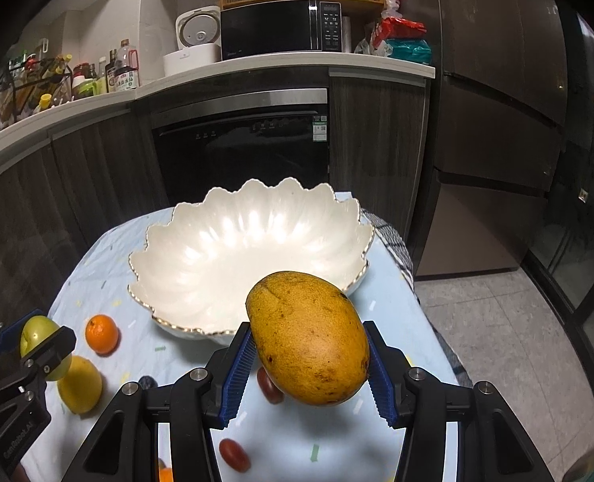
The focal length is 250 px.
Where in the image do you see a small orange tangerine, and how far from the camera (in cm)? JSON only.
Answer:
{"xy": [101, 334], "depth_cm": 19.4}

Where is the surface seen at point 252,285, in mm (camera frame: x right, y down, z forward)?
(-54, 52, 286)

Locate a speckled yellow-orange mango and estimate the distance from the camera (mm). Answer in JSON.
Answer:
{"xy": [309, 339], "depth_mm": 86}

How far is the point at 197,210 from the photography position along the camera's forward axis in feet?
1.161

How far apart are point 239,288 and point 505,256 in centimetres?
119.4

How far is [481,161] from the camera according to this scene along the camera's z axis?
2.087 ft

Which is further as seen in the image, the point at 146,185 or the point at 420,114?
the point at 146,185

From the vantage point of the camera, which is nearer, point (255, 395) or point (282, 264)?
point (255, 395)

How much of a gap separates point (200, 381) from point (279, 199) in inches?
13.17

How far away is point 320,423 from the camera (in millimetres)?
152

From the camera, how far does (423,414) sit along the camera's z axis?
0.050 metres

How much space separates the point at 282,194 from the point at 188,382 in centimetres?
33.8

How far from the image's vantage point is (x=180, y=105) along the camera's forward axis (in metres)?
0.638

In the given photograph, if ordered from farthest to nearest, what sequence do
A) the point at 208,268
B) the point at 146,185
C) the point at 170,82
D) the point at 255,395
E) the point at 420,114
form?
the point at 146,185 → the point at 420,114 → the point at 170,82 → the point at 208,268 → the point at 255,395

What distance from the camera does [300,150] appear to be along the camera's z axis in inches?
29.54

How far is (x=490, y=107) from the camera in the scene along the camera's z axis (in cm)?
52.2

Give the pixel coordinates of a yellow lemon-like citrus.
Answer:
(81, 385)

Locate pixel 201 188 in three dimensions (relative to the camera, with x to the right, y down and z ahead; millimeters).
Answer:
(-340, -191, 813)

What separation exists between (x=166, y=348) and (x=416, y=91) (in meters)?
0.887

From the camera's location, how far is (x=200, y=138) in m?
0.711
